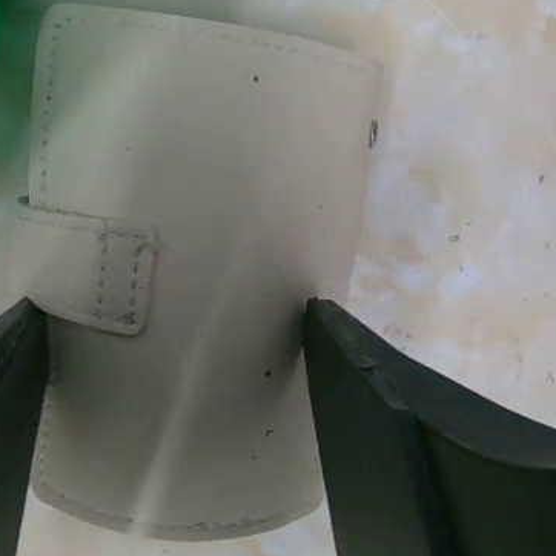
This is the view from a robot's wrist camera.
Give your best guess for how wide the card holder at <186, 291> is. Measure in cm. No need to be exact. Digits only.
7
What's your best estimate of how long the card holder at <186, 291> is? Measure in cm. No need to be exact. Digits only.
11
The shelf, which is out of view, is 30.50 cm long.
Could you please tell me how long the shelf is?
The shelf is 30.50 cm long.
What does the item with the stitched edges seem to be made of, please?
Leather or imitation leather
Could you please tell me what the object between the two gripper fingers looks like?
A pale wallet or card holder
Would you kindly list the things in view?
There is a pale stitched wallet or card holder, two dark gripper fingers, a mottled light surface and a bit of green at the upper left edge.
